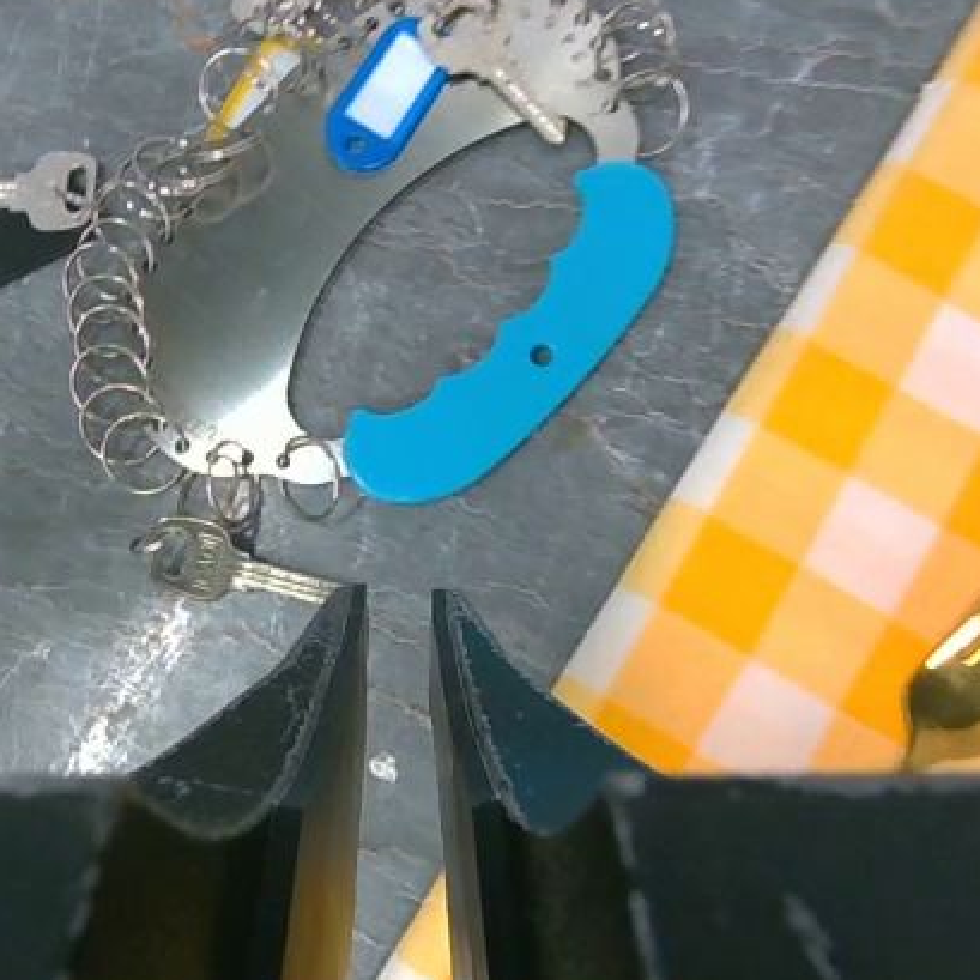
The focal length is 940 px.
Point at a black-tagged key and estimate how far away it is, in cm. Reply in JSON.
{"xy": [1, 247], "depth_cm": 27.2}
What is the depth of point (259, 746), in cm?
8.6
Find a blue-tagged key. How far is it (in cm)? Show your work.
Position in the image: (384, 104)
Edges: (340, 167), (424, 47)
Span in pixels = √((424 − 340)² + (167 − 47)²) = 146 px
True span ≈ 4.3 cm
Depth = focal length × true span / span in pixels = 940 × 4.3 / 146 = 27.7 cm
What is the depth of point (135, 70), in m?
0.279
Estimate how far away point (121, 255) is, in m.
0.267
